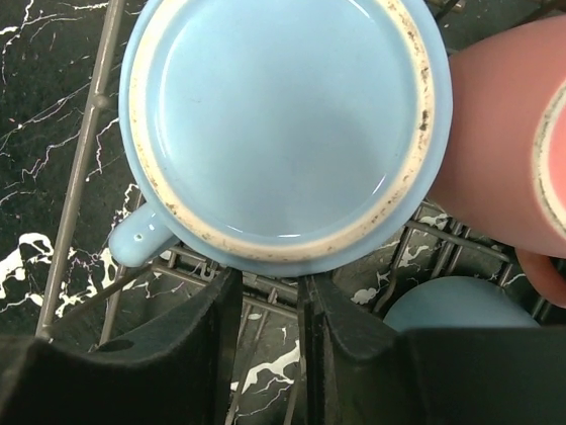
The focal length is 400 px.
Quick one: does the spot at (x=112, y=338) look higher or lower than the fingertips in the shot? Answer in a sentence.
In the shot, the spot at (x=112, y=338) appears lower than the fingertips.
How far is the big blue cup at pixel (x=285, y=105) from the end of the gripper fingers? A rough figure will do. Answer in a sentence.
The gap from the gripper tips to the big blue cup at pixel (x=285, y=105) is around 62 millimeters.
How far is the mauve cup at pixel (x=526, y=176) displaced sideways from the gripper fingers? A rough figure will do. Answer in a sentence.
The arm's lateral step to align the jaws with the mauve cup at pixel (x=526, y=176) is 69 millimeters to the right.
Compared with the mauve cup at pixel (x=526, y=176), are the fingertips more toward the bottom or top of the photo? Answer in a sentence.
The fingertips are closer to the bottom edge than the mauve cup at pixel (x=526, y=176).
